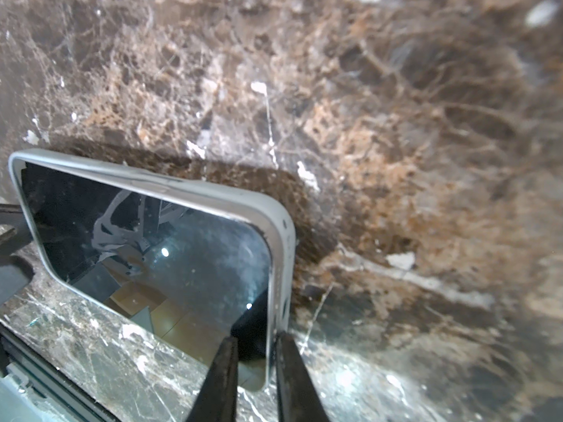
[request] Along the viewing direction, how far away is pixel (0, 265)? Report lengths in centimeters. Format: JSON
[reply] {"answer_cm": 10.9}
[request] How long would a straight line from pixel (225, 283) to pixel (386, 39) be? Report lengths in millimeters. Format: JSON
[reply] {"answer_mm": 83}
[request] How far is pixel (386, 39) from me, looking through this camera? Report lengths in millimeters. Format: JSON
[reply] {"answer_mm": 63}
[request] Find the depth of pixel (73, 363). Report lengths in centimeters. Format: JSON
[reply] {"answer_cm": 21.1}
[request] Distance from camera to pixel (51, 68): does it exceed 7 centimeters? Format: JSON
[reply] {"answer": true}
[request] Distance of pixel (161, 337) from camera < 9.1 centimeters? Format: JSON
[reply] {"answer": false}
